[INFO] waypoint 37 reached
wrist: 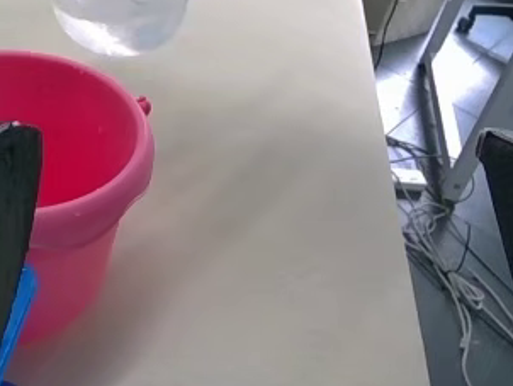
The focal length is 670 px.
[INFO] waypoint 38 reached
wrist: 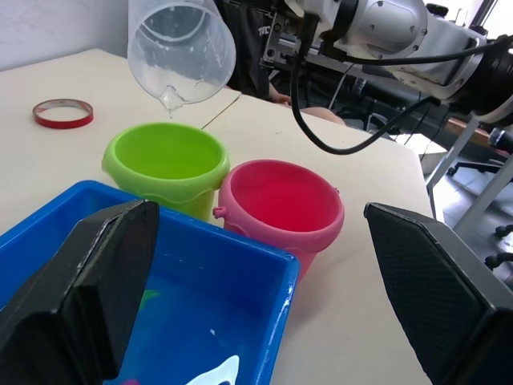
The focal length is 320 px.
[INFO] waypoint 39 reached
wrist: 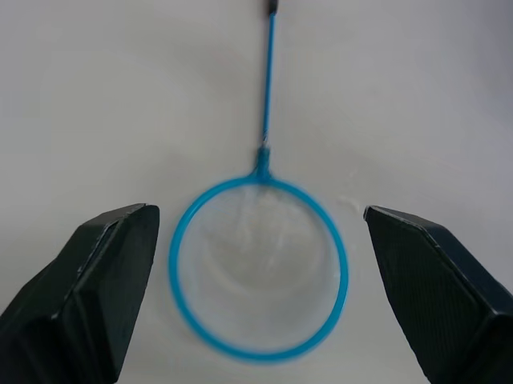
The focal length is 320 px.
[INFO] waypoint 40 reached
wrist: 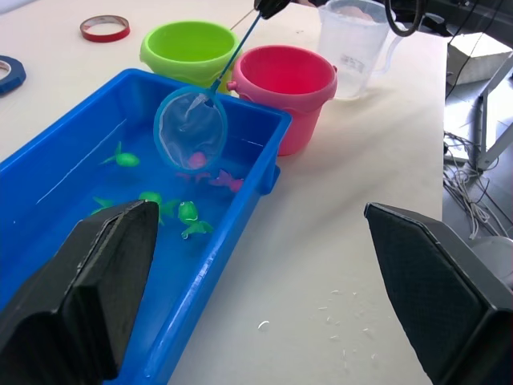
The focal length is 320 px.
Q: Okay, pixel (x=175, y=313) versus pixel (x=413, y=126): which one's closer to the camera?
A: Pixel (x=175, y=313).
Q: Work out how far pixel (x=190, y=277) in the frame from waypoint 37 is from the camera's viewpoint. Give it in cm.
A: 34.0 cm.
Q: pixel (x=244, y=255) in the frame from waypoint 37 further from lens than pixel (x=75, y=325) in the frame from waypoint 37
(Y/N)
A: Y.
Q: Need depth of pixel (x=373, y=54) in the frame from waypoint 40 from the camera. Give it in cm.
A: 43.5 cm.
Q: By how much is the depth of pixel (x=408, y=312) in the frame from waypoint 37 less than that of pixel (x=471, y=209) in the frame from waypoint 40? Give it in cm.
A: 77.9 cm.
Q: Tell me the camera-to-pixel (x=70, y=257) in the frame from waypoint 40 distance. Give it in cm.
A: 6.1 cm.
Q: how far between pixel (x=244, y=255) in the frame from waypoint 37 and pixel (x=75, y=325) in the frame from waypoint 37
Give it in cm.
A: 9.7 cm.
